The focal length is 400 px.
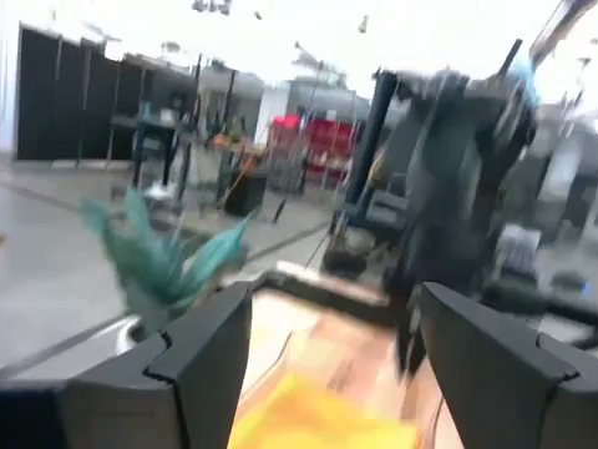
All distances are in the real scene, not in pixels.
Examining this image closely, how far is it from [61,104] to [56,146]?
0.442 metres

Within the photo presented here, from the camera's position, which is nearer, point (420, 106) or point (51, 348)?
point (420, 106)

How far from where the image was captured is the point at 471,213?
0.315m

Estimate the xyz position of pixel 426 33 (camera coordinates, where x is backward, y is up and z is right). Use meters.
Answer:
(-3.963, 1.883, 1.256)

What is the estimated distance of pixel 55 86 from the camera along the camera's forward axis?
161.28 inches

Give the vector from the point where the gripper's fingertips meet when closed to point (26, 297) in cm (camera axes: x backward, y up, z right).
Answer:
(-207.3, -37.8, -149.8)

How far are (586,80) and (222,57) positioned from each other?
11.581 feet

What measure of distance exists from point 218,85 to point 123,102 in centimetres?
109.5

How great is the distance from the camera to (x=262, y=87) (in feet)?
14.394

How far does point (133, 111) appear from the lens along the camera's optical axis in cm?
453.1

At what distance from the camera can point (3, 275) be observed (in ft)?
7.722

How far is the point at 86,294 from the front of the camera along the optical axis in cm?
231.8

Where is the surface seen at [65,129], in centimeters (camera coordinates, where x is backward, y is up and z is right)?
(-424.2, 100.6, -246.8)

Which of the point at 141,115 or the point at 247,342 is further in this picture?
the point at 141,115

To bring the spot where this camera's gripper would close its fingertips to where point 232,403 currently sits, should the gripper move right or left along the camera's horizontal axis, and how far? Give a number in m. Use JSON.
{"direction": "left", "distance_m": 0.025}

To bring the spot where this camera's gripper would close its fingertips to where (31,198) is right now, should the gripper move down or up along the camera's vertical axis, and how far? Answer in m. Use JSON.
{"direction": "up", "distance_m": 0.253}

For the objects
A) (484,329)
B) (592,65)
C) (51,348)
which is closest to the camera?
(484,329)

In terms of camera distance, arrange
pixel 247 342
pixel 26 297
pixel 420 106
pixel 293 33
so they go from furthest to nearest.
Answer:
1. pixel 293 33
2. pixel 26 297
3. pixel 420 106
4. pixel 247 342

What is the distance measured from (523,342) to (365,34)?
452.0 centimetres

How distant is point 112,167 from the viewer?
15.236 feet

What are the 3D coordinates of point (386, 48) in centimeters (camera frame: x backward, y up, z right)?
(-409.4, 179.0, 89.0)

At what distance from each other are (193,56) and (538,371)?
4.847 meters

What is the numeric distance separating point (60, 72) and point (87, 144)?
74.3 centimetres

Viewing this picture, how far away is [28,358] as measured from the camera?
5.740ft

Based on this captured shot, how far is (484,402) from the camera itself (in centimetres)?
7.5

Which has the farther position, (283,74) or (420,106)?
(283,74)

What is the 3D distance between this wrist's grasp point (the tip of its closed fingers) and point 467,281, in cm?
25.8
